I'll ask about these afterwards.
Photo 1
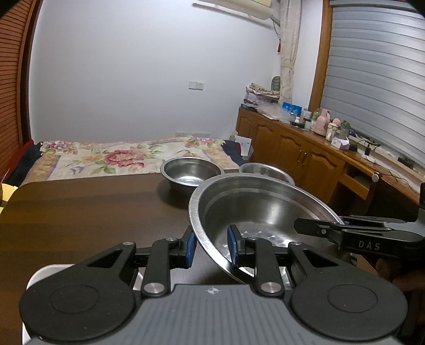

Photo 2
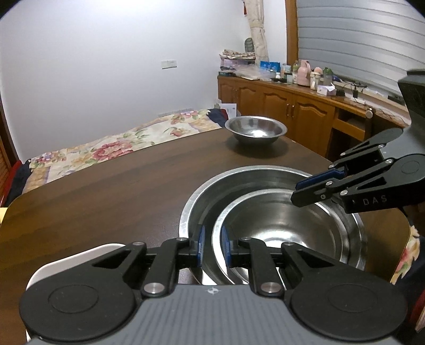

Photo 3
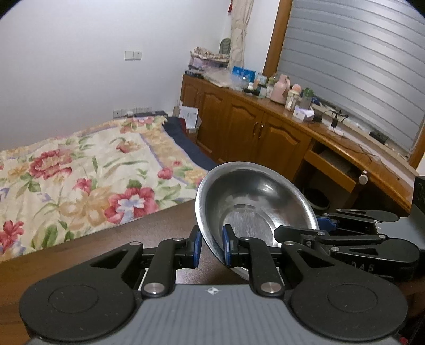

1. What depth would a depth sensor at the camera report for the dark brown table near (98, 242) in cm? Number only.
24.9
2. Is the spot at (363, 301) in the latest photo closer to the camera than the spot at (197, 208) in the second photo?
yes
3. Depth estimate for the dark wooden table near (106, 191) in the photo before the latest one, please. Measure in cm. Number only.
30.4
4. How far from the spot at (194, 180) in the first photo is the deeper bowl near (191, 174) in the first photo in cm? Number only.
1.5
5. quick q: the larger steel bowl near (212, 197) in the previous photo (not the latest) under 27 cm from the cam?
yes
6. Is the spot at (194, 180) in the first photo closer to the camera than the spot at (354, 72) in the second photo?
yes
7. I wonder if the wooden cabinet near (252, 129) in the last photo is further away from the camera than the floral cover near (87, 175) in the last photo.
yes
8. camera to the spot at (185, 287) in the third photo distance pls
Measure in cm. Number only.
6.2
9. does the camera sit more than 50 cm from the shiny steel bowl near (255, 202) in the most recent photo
no
